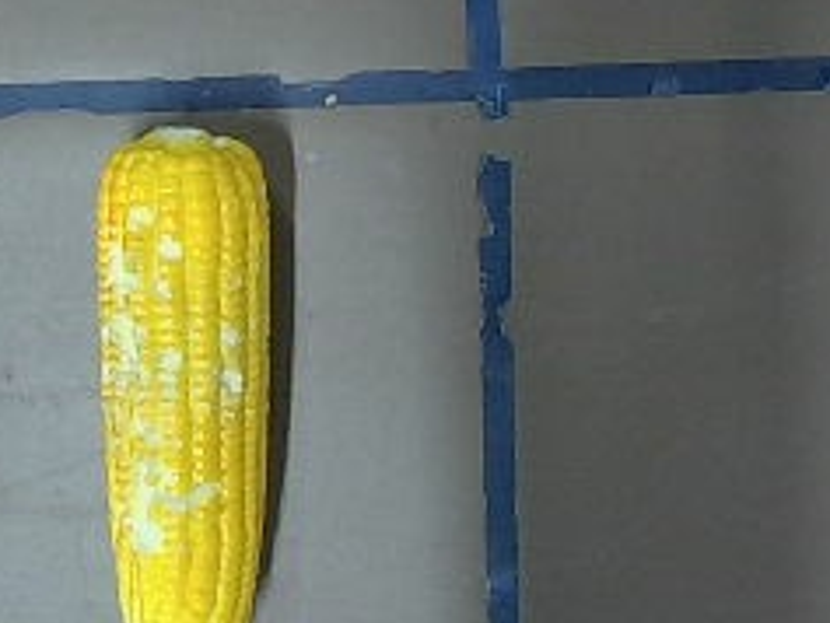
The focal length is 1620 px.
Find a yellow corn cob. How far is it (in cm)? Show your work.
Location: (183, 246)
Opposite edges: (106, 435), (264, 435)
Size in pixels = 264 - 106 = 158 px
Actual size: about 4.5 cm
Distance = focal length * actual size / size in pixels = 1620 * 4.5 / 158 = 46.1 cm
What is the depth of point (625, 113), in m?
0.488
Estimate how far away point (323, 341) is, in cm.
50.0
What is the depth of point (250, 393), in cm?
46.1
